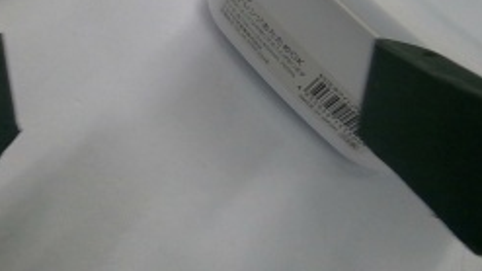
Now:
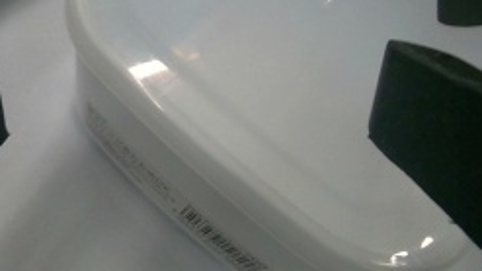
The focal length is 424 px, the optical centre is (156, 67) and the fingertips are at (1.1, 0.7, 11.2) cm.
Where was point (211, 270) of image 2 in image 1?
[315, 155]
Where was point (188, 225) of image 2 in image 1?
[309, 102]
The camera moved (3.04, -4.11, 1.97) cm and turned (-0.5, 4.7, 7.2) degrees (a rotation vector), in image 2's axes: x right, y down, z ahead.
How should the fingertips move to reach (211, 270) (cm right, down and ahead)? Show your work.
In image 1: (315, 155)
Lens distortion: small
Without the rotation = (315, 155) rotated by (0.5, -4.7, -7.2) degrees = (285, 131)
Shift in y = 131 - 270 = -139 px
Pixels from centre = 131 - 67 = 64 px
Depth = (focal length * move down - pixels from centre * move ahead) / shift = (424 * (-4.11) - 64 * 1.97) / (-139) = (-1742.64 - 126.08) / (-139) = -1868.72 / (-139) = 13.4 cm
Right of the camera = (x - centre x) * depth / focal length = (211 - 156) * 13.4 / 424 = 1.7 cm
Down from the camera = (y - centre y) * depth / focal length = (270 - 67) * 13.4 / 424 = 6.4 cm
Offset = (right, down, depth) - fingertips = (1.7, 6.4, 13.4) - (1.1, 0.7, 11.2) = (0.6, 5.7, 2.2) cm
Would the fingertips close on that exact spot? no
